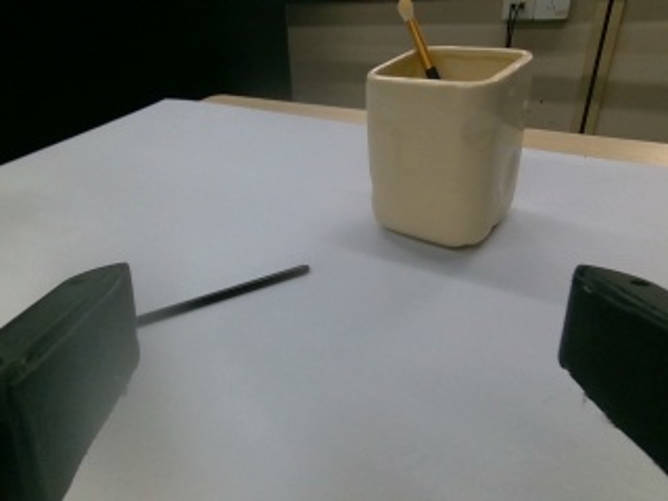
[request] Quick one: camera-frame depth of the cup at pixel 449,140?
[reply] about 10.3 in
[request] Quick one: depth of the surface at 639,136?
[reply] about 53.1 in
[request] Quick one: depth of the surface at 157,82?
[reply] about 41.0 in
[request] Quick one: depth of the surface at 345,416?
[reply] about 8.3 in
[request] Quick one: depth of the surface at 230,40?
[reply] about 47.6 in
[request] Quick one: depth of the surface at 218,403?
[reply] about 8.7 in
